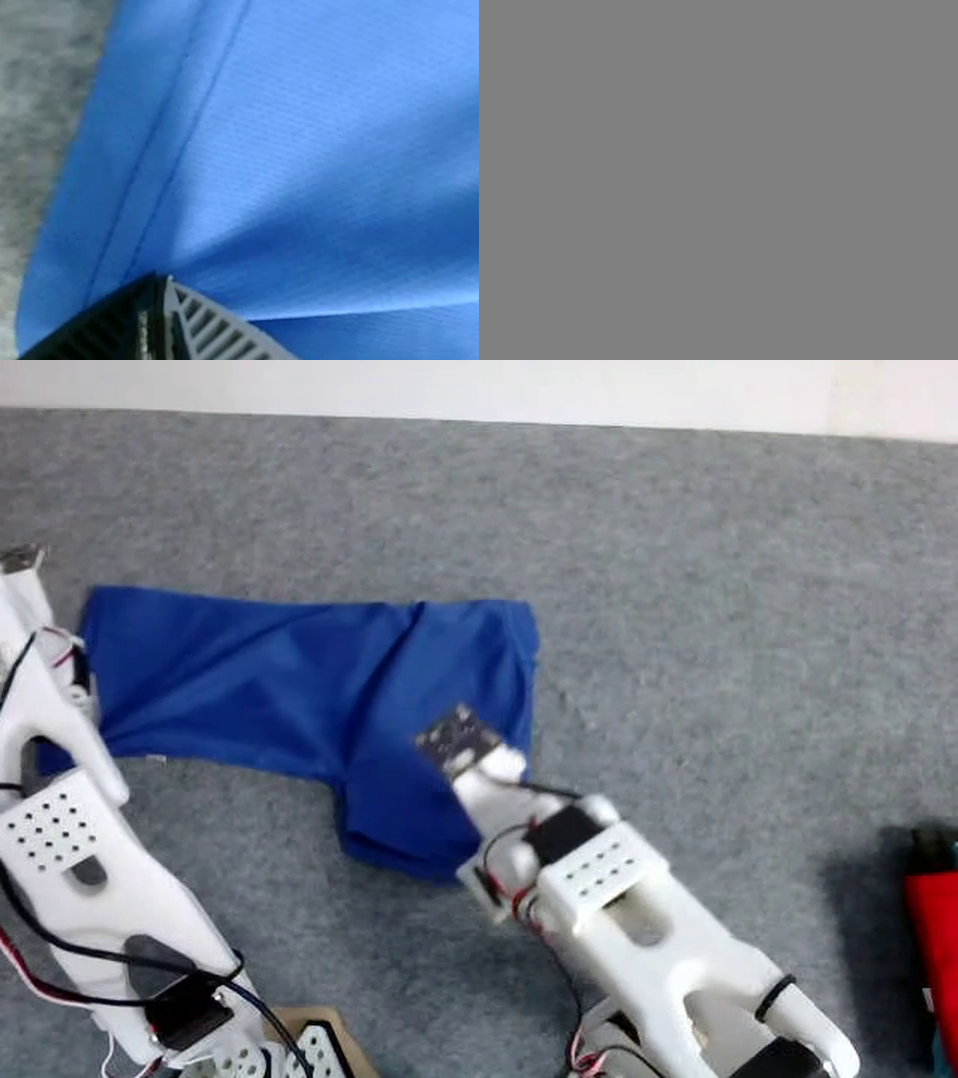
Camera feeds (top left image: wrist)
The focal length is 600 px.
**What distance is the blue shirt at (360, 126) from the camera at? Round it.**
13cm.

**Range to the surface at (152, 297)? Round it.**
12cm.

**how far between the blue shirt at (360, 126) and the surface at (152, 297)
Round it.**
6cm.

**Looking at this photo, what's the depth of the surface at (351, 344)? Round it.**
15cm.

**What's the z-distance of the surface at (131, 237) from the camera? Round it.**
13cm.

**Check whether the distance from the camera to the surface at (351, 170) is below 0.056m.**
No.

